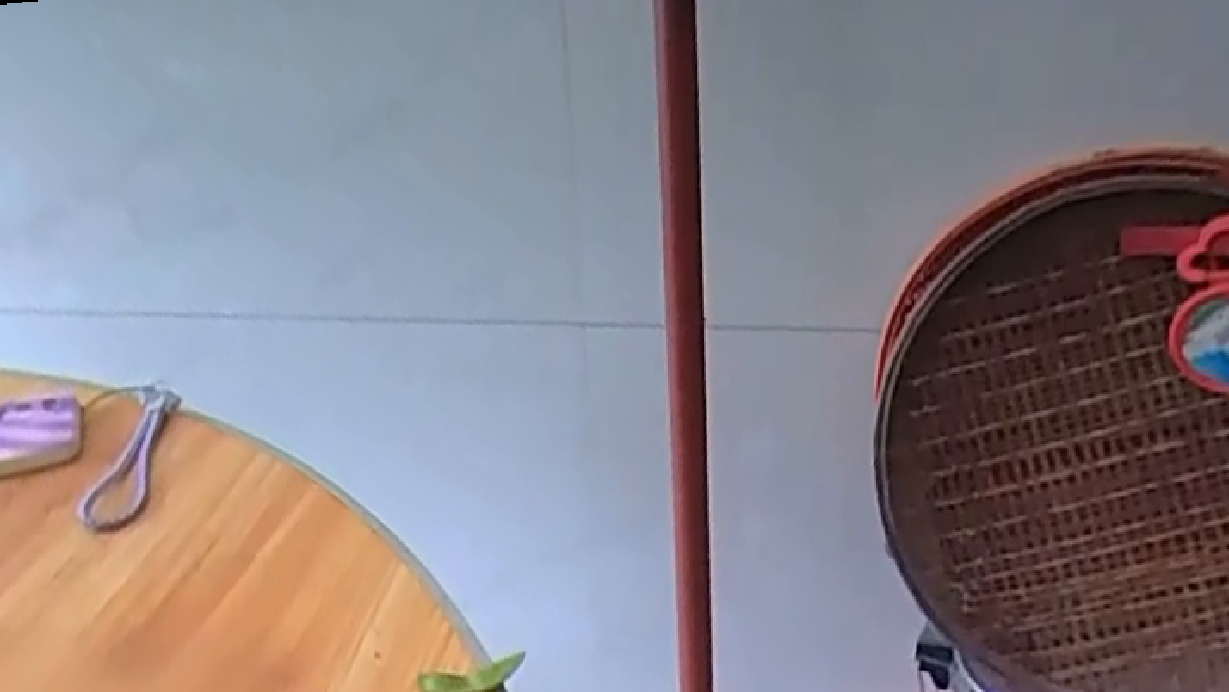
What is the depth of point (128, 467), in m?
0.625
